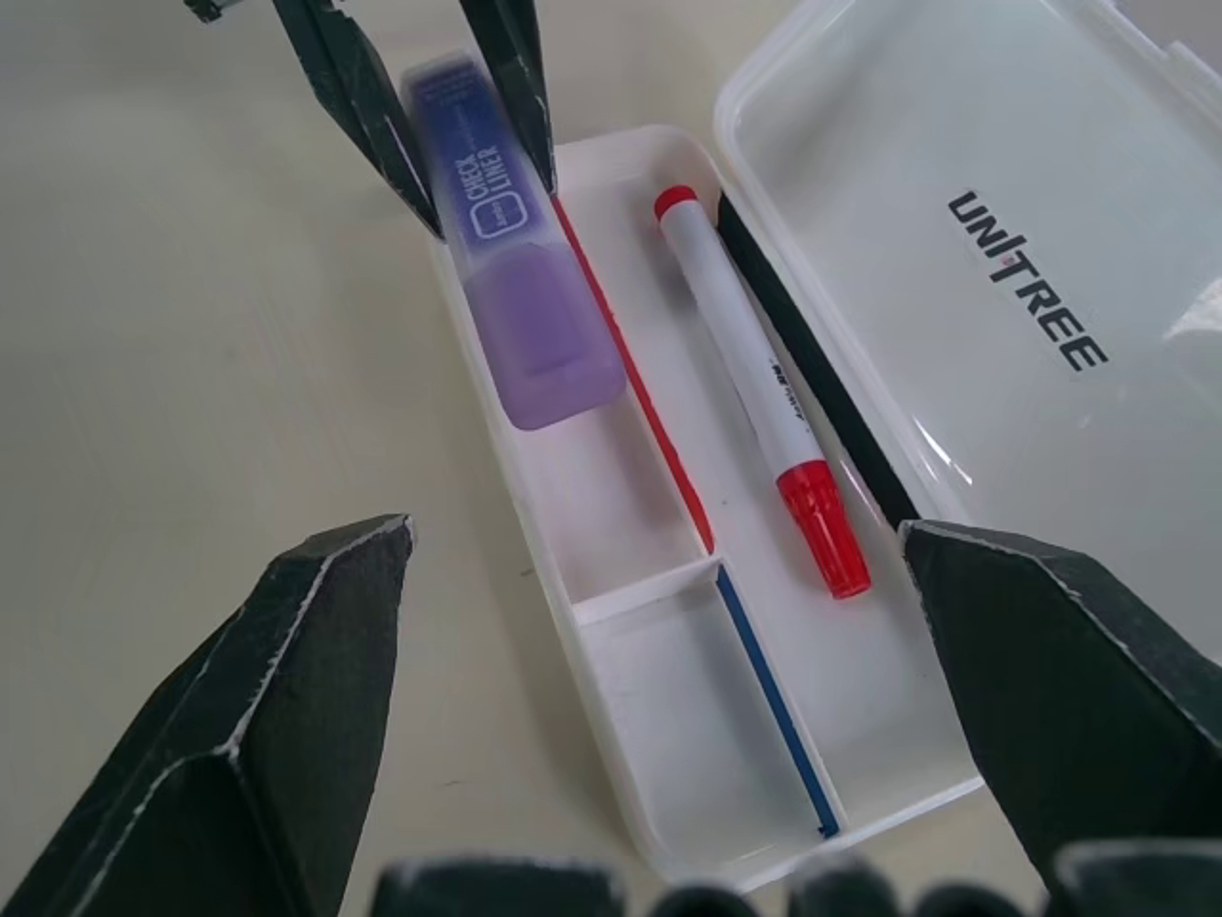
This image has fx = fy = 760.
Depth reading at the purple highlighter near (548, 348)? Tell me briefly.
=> Close to 14 centimeters.
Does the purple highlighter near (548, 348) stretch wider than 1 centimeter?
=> yep
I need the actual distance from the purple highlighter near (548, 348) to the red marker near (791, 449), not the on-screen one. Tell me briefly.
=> About 7 centimeters.
